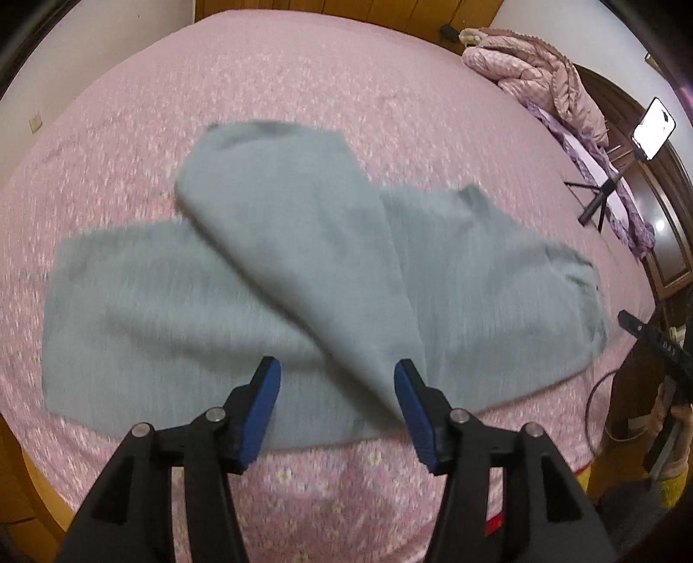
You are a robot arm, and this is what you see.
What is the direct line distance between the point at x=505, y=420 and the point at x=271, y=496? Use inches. 7.4 in
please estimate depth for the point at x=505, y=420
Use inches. 6.8 in
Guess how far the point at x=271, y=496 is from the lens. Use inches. 4.6 in
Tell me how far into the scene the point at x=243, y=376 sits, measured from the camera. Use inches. 5.5 in
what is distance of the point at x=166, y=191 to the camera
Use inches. 6.6 in
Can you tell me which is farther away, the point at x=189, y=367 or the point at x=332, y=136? The point at x=332, y=136
